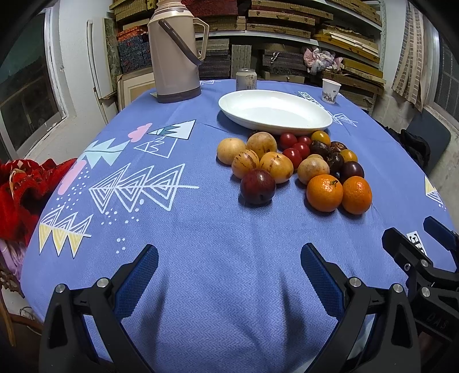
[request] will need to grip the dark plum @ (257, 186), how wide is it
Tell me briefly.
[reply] Around 39 millimetres, I'd say.
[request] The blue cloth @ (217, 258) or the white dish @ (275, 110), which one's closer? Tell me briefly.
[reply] That would be the blue cloth.
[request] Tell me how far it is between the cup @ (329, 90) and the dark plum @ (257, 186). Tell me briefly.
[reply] I'd say 557 millimetres.
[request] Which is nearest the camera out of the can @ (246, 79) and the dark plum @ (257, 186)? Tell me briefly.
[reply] Pretty sure it's the dark plum.
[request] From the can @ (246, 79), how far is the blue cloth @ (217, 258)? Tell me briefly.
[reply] Close to 489 millimetres.
